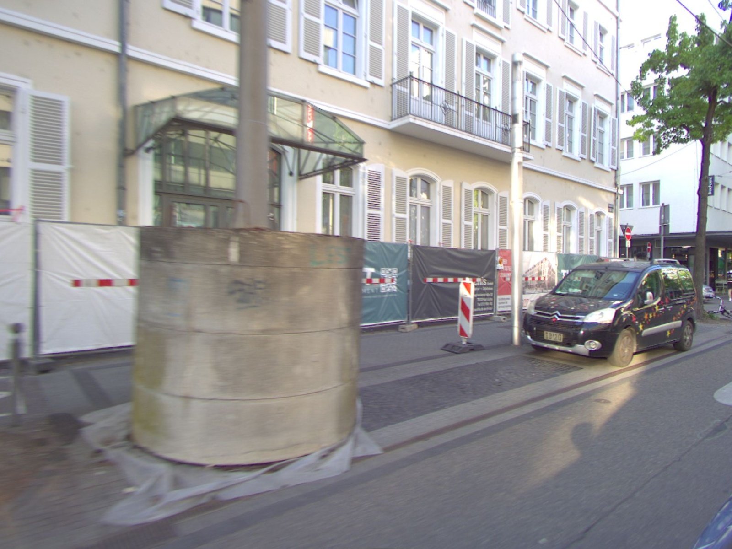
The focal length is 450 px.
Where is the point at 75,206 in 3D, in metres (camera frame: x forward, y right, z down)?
(7.28, -4.55, -1.03)

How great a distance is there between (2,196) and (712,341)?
1375cm

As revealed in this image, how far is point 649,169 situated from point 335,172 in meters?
27.2

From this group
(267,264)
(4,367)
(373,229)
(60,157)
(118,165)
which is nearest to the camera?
(267,264)

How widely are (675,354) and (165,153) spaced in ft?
33.0

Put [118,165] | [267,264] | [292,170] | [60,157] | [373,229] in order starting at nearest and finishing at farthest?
1. [267,264]
2. [60,157]
3. [118,165]
4. [292,170]
5. [373,229]

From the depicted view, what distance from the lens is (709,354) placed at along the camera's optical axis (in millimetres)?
8231

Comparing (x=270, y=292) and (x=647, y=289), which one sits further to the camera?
(x=647, y=289)

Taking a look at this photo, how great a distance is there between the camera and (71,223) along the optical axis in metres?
6.55

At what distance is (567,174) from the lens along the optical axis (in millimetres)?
16536

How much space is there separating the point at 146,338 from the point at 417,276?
759 cm

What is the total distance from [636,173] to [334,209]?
27448mm

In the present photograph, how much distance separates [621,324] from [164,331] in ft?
22.4

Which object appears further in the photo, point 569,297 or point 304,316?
point 569,297

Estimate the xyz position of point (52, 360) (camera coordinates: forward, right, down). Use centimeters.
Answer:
(681, -456, 121)

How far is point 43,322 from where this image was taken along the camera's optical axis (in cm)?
646

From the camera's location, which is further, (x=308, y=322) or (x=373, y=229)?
(x=373, y=229)

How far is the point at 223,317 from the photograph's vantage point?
3619 millimetres

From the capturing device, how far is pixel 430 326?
36.0ft

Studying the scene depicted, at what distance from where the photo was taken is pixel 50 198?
7.03m

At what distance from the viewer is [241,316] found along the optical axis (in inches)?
142

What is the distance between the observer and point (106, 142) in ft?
24.7

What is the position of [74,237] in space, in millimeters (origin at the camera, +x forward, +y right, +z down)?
(6604, -4128, -505)
